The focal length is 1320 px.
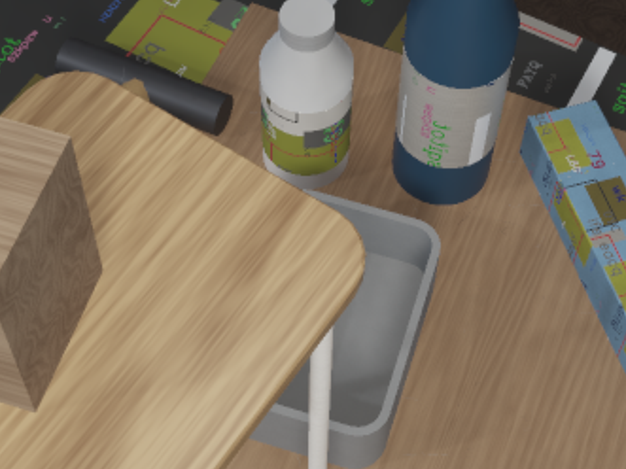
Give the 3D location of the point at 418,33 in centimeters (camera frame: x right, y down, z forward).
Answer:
(5.5, -10.4, 67.4)

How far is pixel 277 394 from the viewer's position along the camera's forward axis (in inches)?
15.71

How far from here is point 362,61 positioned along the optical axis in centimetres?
84.5

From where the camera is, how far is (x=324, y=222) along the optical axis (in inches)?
16.80

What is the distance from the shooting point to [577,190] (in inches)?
29.47

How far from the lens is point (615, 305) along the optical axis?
2.356 feet

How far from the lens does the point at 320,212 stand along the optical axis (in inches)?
16.87

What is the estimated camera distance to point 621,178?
2.470 ft

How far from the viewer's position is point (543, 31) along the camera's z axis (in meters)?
0.860

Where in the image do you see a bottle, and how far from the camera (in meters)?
[307,95], 0.715 meters
